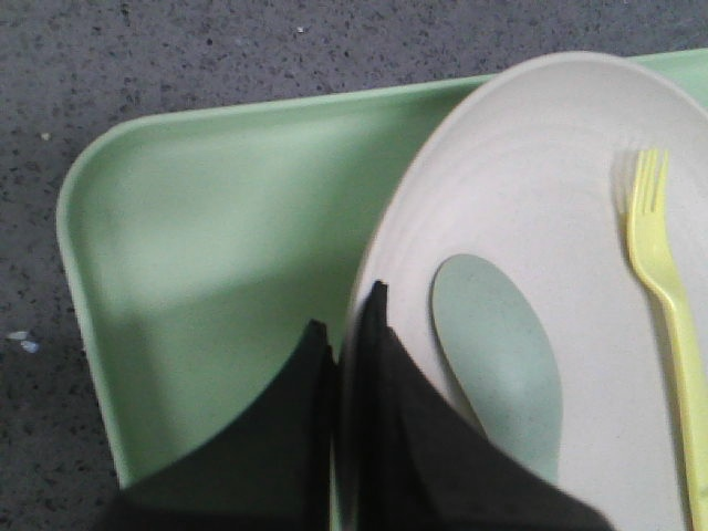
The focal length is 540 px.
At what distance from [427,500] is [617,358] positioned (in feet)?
0.601

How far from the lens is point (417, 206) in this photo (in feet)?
0.543

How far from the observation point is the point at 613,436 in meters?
0.211

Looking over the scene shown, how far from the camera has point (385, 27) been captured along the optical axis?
0.242 metres

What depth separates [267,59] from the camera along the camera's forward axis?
213mm

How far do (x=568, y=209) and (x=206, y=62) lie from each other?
0.148 metres

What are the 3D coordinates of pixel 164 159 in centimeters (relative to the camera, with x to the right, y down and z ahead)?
(-6.3, -2.7, 18.0)

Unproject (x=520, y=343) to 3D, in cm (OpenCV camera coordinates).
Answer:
(5.9, 3.6, 19.3)

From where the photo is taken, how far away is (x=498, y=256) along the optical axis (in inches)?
7.61

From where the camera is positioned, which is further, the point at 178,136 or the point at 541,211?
the point at 541,211

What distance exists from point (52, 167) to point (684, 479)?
265 mm

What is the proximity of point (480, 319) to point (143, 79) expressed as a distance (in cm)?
14.3

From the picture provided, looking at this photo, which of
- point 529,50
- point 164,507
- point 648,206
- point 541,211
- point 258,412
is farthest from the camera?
point 529,50

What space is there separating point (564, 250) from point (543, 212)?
18mm

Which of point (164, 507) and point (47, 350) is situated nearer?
point (164, 507)

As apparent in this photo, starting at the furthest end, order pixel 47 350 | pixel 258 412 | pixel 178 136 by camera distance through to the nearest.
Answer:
1. pixel 178 136
2. pixel 47 350
3. pixel 258 412

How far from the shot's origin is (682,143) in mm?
216

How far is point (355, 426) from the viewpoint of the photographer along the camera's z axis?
0.369 feet

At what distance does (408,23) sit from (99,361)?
189 millimetres

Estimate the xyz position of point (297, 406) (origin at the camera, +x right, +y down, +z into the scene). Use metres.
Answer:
(-0.009, 0.026, 0.085)

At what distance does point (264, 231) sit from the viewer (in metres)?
0.192

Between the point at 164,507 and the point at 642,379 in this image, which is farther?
the point at 642,379

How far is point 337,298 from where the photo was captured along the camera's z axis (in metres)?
0.197
